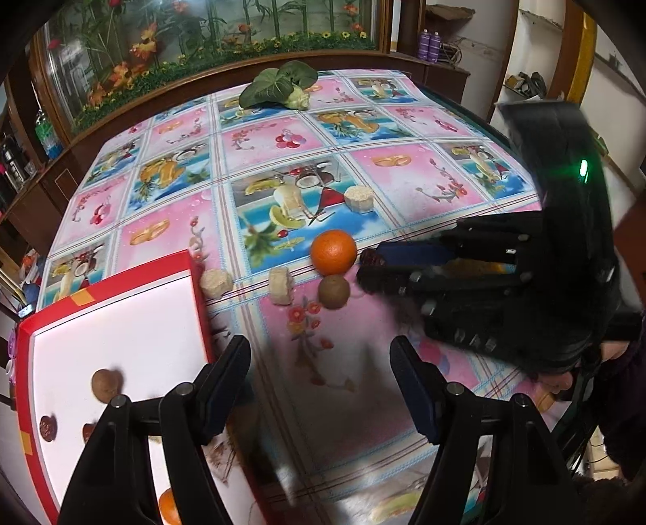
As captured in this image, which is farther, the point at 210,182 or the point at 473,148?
the point at 473,148

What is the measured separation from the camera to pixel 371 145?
11.40 inches

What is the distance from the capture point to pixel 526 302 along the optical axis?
3.05 inches

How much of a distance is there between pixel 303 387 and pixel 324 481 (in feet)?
0.213

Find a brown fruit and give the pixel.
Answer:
(106, 384)

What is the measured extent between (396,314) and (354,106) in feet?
1.277

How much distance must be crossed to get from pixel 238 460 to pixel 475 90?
6.267 feet

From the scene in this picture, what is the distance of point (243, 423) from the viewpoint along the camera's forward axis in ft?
0.430

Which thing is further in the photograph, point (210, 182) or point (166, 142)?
point (166, 142)

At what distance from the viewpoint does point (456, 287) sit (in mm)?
107

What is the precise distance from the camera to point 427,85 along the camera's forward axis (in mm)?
1033

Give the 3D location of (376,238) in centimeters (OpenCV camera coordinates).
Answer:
(4.8, -3.0, 20.8)

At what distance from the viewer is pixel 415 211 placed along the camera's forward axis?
0.226 m

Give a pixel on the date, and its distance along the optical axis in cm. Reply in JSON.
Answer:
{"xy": [368, 255], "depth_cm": 18.1}

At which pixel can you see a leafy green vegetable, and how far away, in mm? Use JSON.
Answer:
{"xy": [279, 85], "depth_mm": 325}

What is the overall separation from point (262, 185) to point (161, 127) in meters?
0.343

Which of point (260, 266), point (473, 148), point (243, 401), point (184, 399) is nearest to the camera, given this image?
point (184, 399)

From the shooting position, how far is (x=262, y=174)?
0.255 metres

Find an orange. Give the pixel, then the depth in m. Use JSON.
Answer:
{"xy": [333, 250], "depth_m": 0.165}

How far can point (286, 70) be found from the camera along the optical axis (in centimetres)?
32.5

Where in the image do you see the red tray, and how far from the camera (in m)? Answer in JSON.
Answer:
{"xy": [194, 283], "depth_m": 0.155}

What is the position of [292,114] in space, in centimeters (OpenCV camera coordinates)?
(-4.6, -26.5, 35.3)
